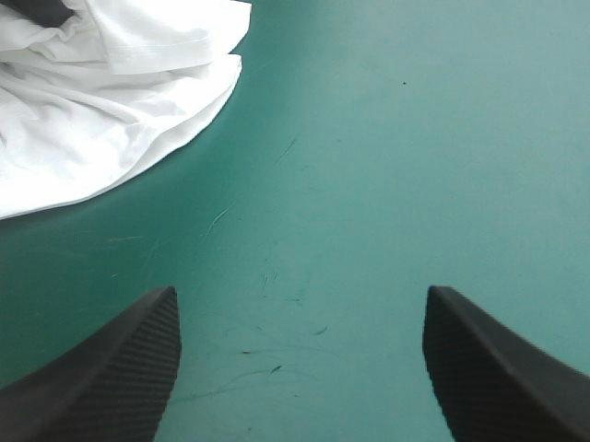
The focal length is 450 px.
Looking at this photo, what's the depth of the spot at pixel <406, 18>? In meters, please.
~0.471 metres
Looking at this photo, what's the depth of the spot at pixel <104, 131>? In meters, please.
~0.336 metres
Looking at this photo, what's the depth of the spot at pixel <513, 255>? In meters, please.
~0.311 metres
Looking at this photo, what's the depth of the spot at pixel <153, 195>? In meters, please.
~0.315 metres
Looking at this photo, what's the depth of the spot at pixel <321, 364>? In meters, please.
~0.258 metres
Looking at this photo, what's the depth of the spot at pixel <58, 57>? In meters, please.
~0.324 metres
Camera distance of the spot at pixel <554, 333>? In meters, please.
~0.280 metres
